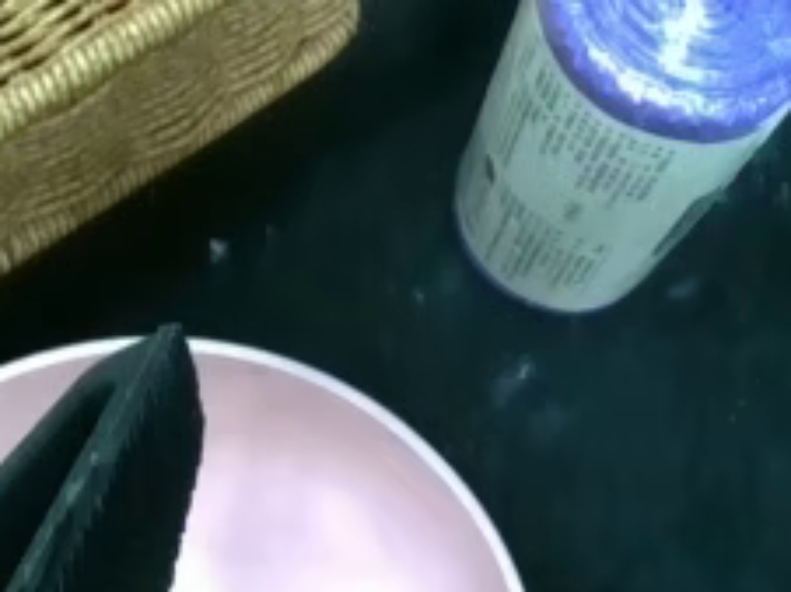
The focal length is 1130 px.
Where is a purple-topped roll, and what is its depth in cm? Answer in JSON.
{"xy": [666, 40], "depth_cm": 22.9}
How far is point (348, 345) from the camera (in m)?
0.314
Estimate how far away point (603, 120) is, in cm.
23.5
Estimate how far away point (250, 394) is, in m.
0.245
